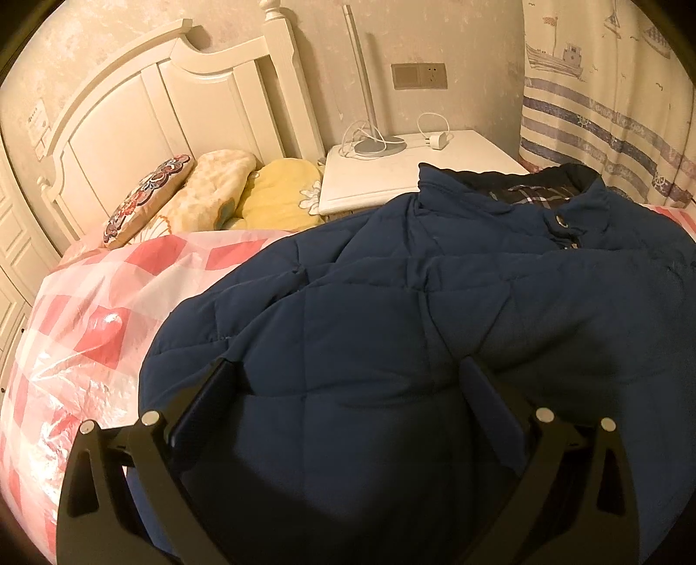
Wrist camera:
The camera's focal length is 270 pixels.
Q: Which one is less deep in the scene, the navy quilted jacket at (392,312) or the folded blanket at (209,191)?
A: The navy quilted jacket
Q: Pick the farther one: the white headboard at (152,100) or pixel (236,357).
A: The white headboard at (152,100)
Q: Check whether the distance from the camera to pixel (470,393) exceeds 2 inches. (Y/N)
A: Y
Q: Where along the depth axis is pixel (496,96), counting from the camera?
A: 24.8 inches
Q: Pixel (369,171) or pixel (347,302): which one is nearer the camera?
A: Pixel (347,302)
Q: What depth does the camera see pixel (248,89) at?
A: 23.8 inches
